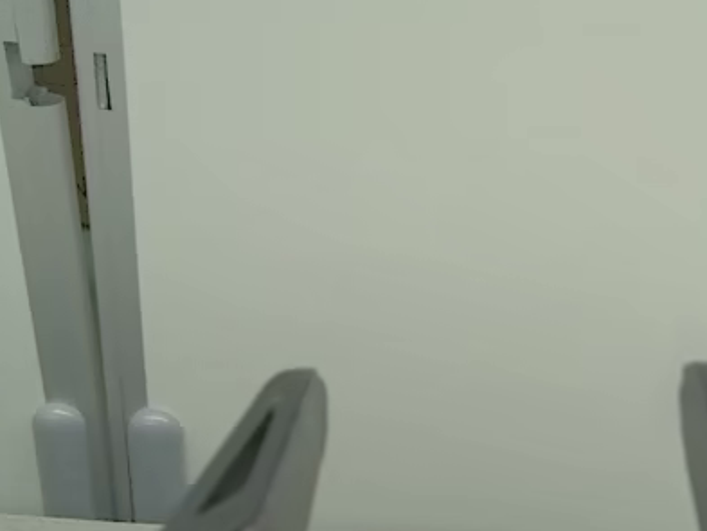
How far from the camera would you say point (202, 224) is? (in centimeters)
about 61.9 cm

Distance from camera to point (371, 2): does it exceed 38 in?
no

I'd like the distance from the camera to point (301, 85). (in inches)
about 22.6 in

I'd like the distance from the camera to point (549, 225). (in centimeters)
about 60.0 cm

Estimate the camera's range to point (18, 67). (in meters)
about 0.584 m

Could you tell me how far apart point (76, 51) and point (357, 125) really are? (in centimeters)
about 17.5 cm

